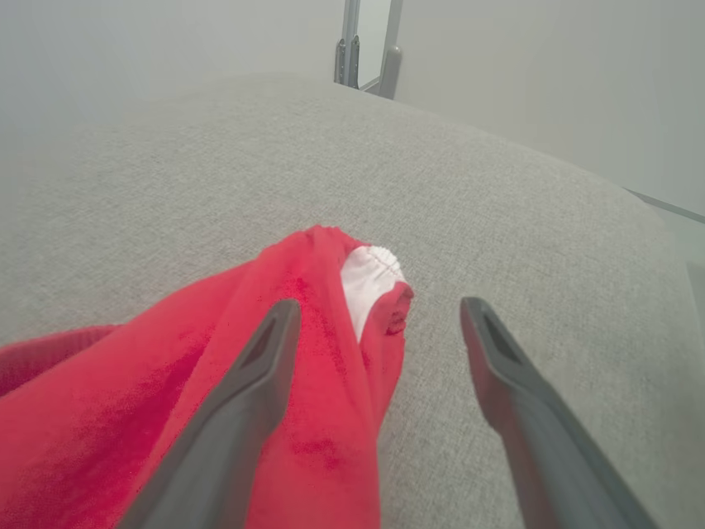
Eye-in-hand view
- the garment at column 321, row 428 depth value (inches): 4.5
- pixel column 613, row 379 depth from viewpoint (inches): 7.5
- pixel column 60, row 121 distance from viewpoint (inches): 23.0
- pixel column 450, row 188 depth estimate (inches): 11.5
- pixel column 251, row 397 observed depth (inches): 3.0
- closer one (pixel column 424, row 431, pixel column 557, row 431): pixel column 557, row 431
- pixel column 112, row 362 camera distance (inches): 4.5
